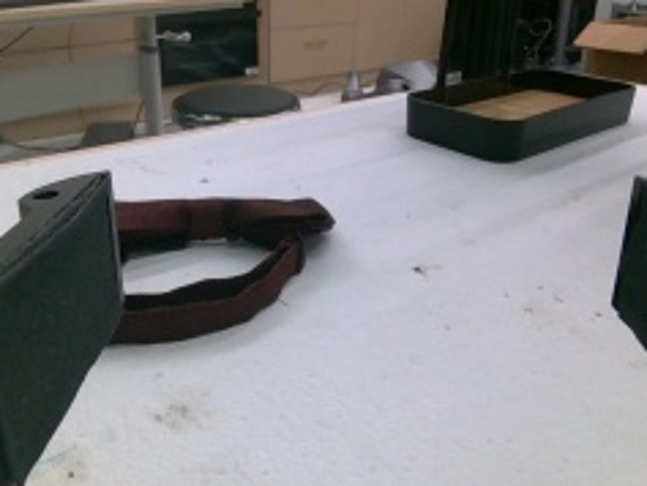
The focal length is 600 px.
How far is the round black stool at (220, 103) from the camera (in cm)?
154.4
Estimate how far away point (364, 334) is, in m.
0.222
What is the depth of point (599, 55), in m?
2.153
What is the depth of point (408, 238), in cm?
29.6
